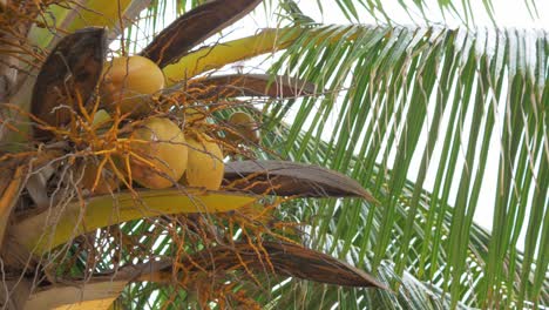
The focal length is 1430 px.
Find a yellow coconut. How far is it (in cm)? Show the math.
Position in the image: (157, 153)
Opposite edges: (155, 188), (160, 118)
Size in pixels = √((160 − 155)² + (188 − 118)²) = 70 px
Real size ≈ 20.0 cm
Depth = focal length × real size / size in pixels = 1430 × 20.0 / 70 = 408.6 cm
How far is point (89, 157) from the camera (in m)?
4.08
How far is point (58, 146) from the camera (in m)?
4.10
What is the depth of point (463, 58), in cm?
558.9
